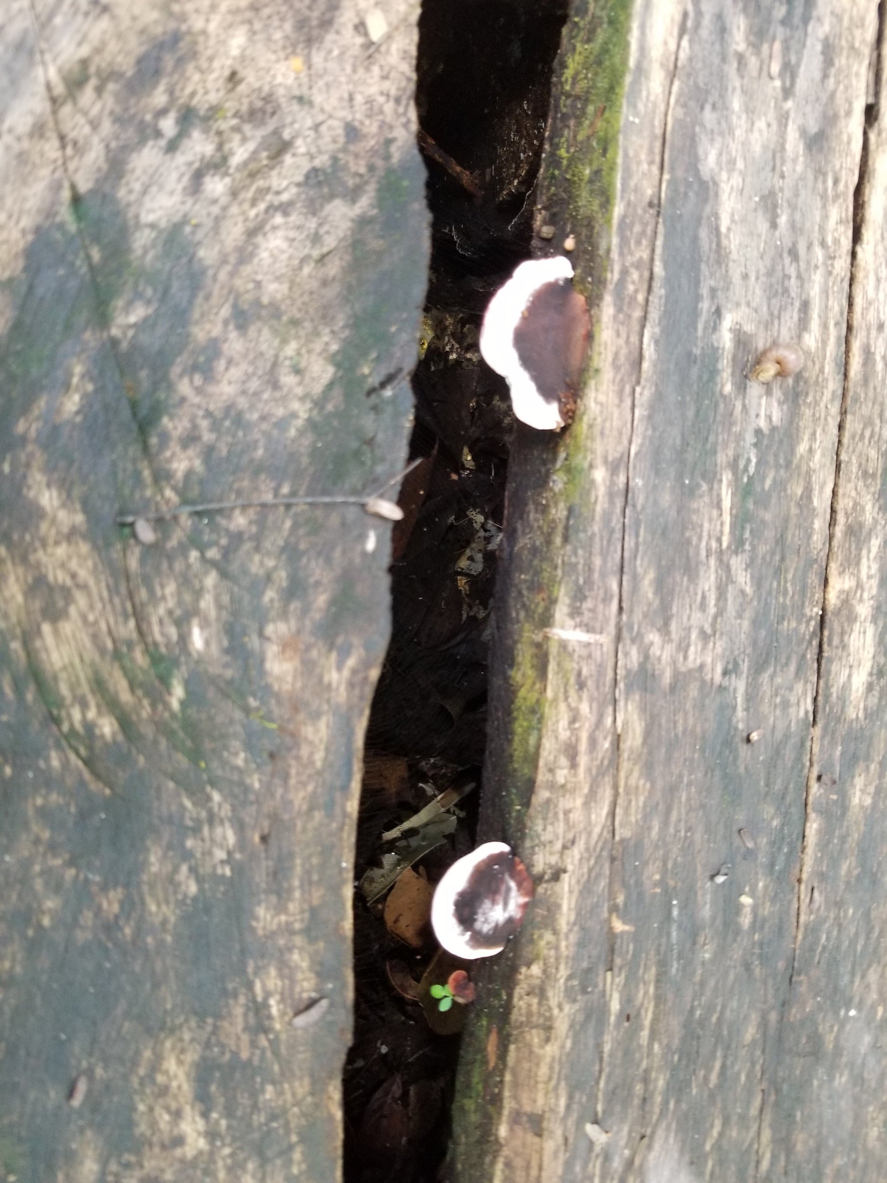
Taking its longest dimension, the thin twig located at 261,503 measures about seven centimetres.
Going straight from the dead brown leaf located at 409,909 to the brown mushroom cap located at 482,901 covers nine centimetres.
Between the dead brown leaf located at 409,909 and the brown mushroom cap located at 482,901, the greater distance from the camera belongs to the dead brown leaf.
